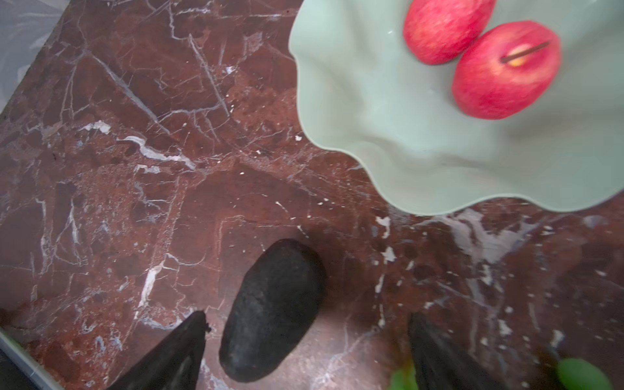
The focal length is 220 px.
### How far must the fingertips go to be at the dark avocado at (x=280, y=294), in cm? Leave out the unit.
4.0

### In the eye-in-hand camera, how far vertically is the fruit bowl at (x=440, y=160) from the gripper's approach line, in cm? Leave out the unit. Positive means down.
-3.3

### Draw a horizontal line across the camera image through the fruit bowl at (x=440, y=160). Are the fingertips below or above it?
below

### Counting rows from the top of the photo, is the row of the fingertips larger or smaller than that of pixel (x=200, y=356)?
smaller

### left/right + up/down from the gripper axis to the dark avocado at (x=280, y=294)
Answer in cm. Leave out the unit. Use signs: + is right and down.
(-1.3, 2.2)

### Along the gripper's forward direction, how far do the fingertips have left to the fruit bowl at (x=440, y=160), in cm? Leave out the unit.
10.4

